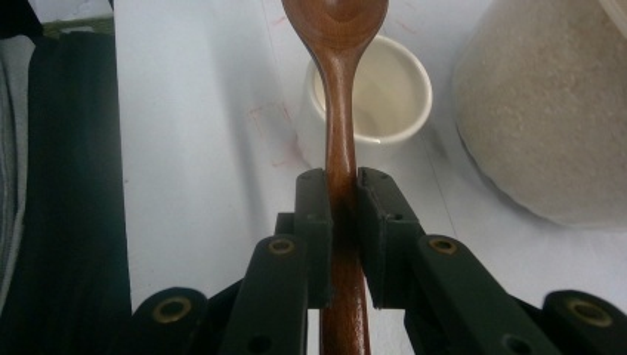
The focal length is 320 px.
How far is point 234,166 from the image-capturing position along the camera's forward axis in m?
0.208

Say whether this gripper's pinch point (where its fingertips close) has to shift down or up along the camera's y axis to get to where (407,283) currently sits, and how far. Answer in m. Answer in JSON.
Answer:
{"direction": "down", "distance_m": 0.018}

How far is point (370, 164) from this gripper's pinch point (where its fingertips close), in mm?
70

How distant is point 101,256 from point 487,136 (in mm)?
299

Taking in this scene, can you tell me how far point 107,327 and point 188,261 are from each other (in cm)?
13.1

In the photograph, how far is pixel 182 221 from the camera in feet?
0.635

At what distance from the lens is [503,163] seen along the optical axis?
7.35 inches

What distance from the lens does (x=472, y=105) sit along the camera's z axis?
0.644 feet

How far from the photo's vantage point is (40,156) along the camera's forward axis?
0.258 metres

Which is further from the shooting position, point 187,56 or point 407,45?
point 407,45

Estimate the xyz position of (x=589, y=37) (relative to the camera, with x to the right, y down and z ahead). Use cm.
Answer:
(10.6, -5.3, 12.2)

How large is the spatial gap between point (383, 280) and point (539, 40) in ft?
0.455

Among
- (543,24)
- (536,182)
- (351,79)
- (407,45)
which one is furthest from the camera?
(407,45)

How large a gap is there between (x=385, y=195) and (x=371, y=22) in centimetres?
5.9

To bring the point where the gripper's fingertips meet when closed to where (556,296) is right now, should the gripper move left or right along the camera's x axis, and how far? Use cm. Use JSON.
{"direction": "right", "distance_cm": 3.5}

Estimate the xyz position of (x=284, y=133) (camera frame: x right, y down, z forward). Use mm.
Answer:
(-19, -29, 219)

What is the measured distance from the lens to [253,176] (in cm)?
20.7

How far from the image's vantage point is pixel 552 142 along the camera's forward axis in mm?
153

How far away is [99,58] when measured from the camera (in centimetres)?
30.9

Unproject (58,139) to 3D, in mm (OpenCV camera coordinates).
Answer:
(-214, -31, 268)

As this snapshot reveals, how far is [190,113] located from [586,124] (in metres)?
0.214

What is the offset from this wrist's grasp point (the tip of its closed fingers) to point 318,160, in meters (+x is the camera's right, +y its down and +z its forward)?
(-0.006, -0.016, 0.076)

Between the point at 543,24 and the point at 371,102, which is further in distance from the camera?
the point at 371,102

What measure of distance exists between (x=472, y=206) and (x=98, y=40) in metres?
0.373

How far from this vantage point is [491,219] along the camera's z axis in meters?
0.218

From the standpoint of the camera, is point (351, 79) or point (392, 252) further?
point (351, 79)

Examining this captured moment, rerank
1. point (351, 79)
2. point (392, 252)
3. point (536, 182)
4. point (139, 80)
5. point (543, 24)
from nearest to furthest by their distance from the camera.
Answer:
point (392, 252) < point (351, 79) < point (543, 24) < point (536, 182) < point (139, 80)
